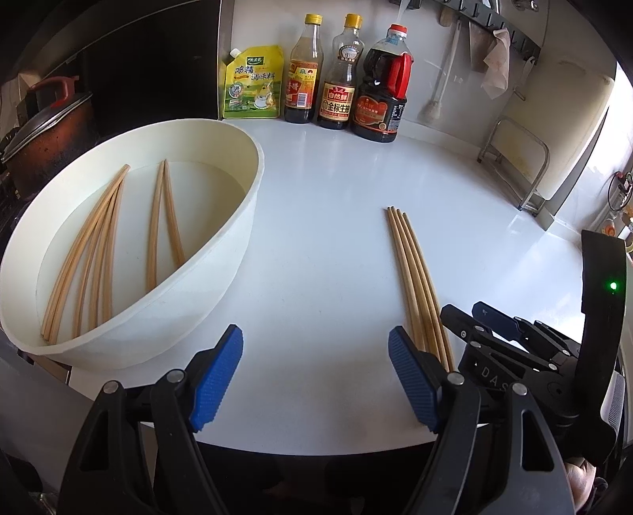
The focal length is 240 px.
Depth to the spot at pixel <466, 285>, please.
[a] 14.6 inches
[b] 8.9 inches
b
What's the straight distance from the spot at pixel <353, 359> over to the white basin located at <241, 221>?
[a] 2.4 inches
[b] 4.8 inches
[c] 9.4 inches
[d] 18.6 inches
b
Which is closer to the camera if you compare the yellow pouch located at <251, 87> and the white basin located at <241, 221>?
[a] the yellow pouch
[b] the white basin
b
